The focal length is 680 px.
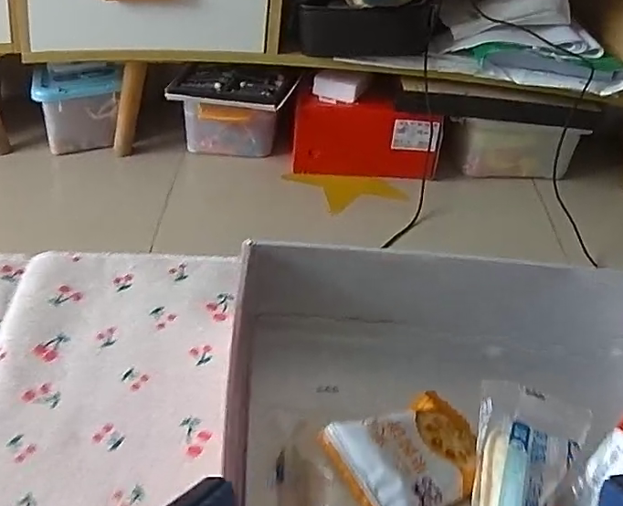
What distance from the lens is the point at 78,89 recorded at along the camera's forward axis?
1025mm

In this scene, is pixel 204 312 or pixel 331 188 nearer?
pixel 204 312

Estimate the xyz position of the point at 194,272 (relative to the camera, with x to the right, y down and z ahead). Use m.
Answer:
(-0.063, 0.010, 0.361)

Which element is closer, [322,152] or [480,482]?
[480,482]

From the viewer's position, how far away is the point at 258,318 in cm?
33.0

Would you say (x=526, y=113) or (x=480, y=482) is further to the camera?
(x=526, y=113)

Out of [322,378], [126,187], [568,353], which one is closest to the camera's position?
[322,378]

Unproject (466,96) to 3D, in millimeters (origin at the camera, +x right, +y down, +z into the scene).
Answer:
(228, -241, 996)

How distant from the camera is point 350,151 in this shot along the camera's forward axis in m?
1.052

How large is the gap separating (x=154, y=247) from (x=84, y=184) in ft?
0.673

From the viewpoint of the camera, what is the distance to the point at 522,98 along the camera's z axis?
0.993 meters

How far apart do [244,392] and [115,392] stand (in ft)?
0.205

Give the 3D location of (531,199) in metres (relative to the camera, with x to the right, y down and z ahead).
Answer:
(0.356, -0.092, 1.073)

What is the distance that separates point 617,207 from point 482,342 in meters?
0.873

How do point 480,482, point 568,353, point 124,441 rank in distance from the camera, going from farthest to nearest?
point 568,353 > point 124,441 > point 480,482

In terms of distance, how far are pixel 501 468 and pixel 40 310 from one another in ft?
0.777

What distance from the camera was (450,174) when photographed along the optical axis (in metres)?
1.102

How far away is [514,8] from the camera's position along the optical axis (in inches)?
37.57

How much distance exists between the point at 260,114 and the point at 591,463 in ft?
2.857

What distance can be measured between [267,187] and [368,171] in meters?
0.162

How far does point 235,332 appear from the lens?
26.4 cm

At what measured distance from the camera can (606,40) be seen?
1.012m

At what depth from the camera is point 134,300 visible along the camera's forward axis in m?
0.342
